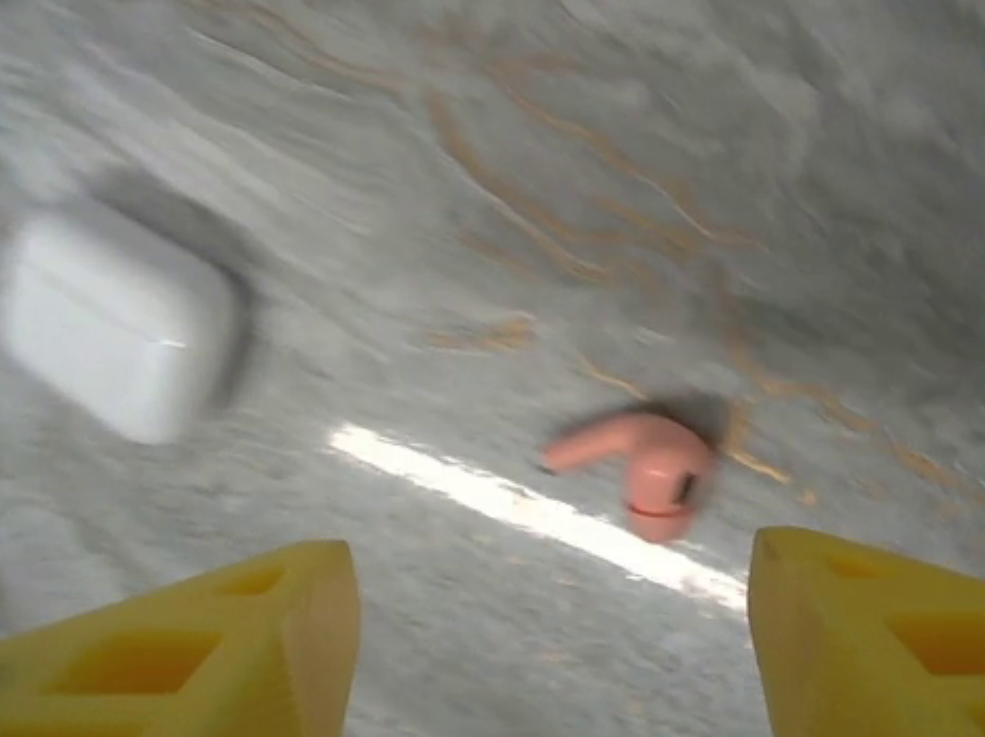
To grasp the small white rounded box seen at (115, 313), the gripper must open about 6 centimeters.
The straight-line distance between the orange-pink earbud seen at (671, 469) and the small white rounded box seen at (115, 313) is 12 centimeters.
Seen from the camera, of the small white rounded box seen at (115, 313) and the orange-pink earbud the further one is the small white rounded box.
